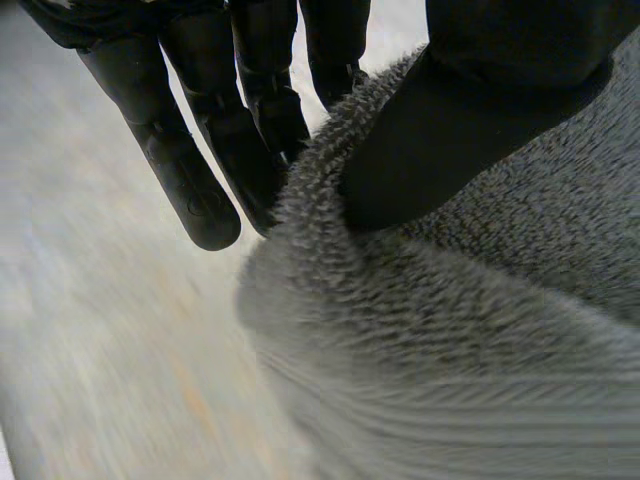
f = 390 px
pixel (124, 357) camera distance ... 52.5 cm
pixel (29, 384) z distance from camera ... 52.4 cm
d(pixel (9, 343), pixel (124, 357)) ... 18.2 cm
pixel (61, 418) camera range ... 49.8 cm
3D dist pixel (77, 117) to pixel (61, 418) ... 55.7 cm
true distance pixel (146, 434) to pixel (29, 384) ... 19.0 cm
